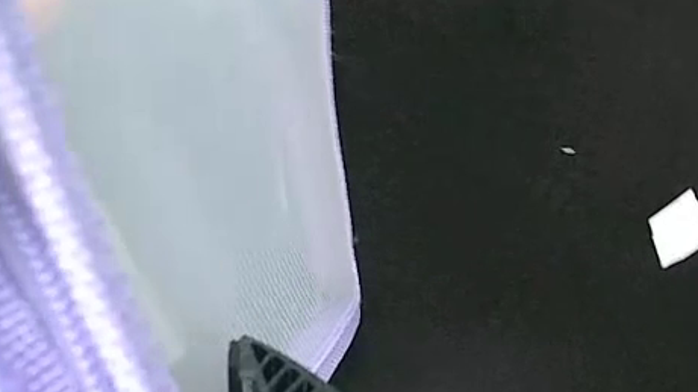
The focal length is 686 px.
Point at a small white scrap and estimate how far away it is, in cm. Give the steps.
Location: (682, 227)
Edges: (662, 207), (694, 254)
Size in the image = sqrt((694 - 662)^2 + (254 - 207)^2) = 57 px
True size: about 2.3 cm
Distance = focal length * true size / size in the image = 686 * 2.3 / 57 = 27.7 cm
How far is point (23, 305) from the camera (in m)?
0.10
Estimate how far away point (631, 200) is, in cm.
26.3
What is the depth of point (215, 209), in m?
0.22
